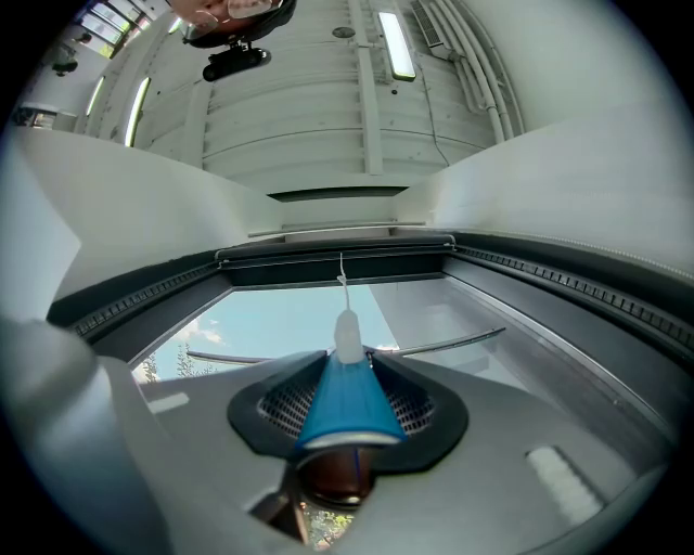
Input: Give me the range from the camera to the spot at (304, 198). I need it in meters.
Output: 1.188 metres
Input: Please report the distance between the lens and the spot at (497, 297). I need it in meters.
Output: 0.264 metres
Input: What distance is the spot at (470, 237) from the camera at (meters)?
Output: 0.395 metres
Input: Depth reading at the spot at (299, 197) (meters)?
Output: 1.184 metres
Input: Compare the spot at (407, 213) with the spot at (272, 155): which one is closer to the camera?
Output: the spot at (407, 213)
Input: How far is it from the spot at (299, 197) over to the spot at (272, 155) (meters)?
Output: 0.555 metres
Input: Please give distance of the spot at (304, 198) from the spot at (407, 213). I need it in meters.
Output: 0.785 metres
